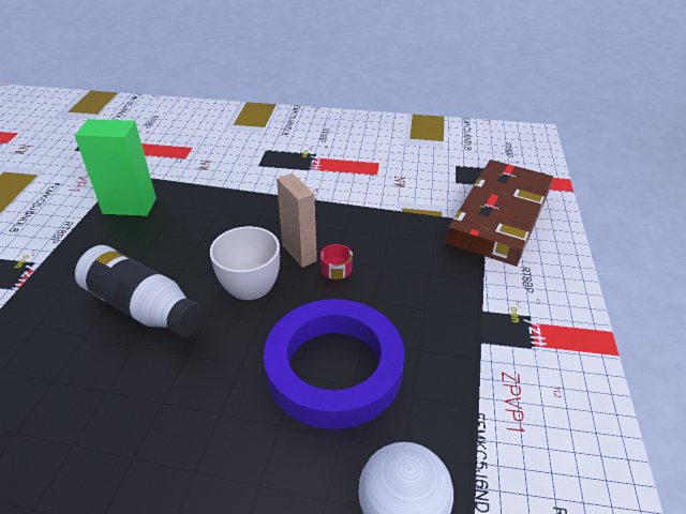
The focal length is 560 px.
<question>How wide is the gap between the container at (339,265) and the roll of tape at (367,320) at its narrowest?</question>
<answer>~0.049 meters</answer>
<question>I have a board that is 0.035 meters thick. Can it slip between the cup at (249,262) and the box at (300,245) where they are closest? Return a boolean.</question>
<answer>false</answer>
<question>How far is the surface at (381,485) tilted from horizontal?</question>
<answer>~39 deg</answer>
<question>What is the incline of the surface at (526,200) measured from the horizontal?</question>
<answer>~0 deg</answer>
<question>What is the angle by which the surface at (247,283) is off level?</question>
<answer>~84 deg</answer>
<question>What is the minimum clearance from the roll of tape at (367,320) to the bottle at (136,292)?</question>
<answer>~0.066 meters</answer>
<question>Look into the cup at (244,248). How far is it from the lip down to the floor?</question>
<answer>~0.039 meters</answer>
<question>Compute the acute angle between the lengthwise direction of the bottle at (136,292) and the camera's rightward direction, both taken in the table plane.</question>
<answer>~33 deg</answer>
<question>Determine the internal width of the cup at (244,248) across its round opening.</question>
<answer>~0.058 meters</answer>
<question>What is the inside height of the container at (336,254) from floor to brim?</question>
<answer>~0.016 meters</answer>
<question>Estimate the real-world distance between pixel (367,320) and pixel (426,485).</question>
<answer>~0.165 meters</answer>
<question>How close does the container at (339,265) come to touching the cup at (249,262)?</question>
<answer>~0.040 meters</answer>
